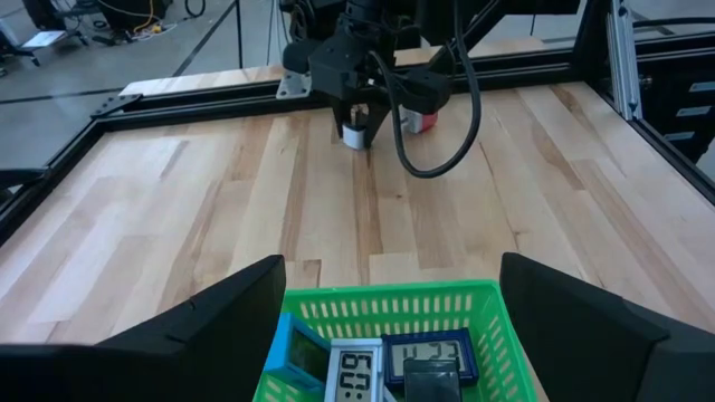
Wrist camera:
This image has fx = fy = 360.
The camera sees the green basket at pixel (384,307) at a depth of 0.25 m.
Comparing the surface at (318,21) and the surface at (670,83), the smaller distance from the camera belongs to the surface at (318,21).
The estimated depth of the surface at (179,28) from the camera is 3.79 m.
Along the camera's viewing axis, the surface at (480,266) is 0.31 m out.
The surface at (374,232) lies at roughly 0.35 m from the camera.
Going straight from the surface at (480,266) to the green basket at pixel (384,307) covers 0.11 m.
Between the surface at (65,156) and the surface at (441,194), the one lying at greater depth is the surface at (65,156).
